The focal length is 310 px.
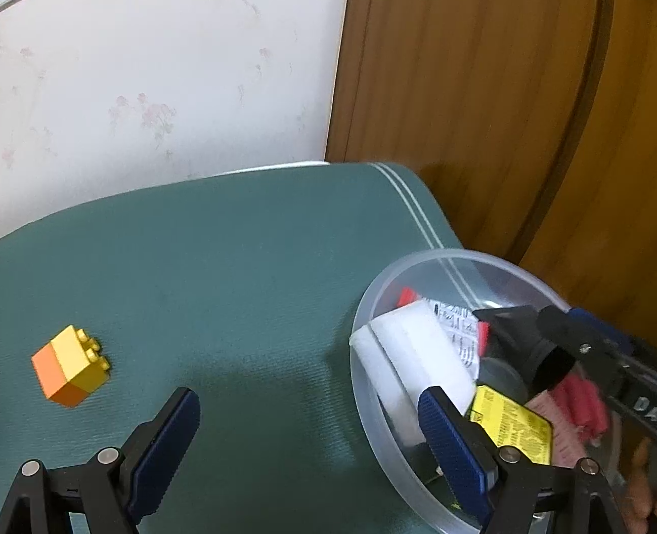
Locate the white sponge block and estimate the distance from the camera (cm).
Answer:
[415,347], 13.7 cm

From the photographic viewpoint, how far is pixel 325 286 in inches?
8.68

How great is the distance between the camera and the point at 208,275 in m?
0.205

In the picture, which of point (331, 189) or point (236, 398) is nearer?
point (236, 398)

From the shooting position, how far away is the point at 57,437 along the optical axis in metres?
0.115

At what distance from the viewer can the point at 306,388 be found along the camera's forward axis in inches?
6.82

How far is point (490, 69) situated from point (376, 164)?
0.169m

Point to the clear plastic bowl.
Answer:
(362,405)

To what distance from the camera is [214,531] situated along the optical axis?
0.349 ft

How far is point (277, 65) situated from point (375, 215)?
0.360 m

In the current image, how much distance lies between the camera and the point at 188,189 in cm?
24.5

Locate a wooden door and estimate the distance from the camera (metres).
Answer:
(536,100), 0.205 metres

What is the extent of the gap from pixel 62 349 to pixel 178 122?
422 mm

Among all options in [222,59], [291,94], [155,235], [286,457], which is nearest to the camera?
[286,457]

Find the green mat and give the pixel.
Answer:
[233, 276]

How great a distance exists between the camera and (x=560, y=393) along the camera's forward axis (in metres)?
0.167

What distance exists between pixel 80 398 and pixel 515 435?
0.248 metres

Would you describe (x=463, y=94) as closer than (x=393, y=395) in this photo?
No

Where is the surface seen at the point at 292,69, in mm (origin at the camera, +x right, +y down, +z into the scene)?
(-56, -341, 456)

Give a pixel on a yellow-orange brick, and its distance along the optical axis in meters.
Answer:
[68, 373], 0.121 meters

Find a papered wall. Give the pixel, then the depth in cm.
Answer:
(131, 74), 33.4 cm

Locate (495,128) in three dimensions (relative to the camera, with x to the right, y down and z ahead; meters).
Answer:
(0.166, -0.141, 0.257)

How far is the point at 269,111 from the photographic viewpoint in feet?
1.610
